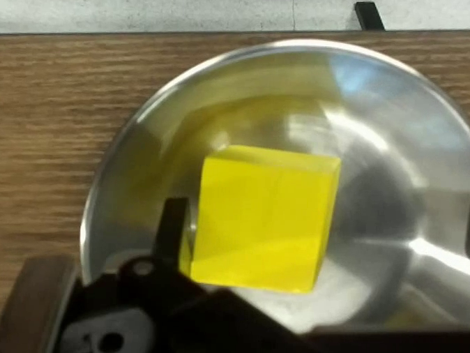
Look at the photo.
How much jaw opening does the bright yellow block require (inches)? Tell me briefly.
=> 1.6 inches wide.
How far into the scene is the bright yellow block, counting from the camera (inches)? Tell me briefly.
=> That's 6.1 inches.
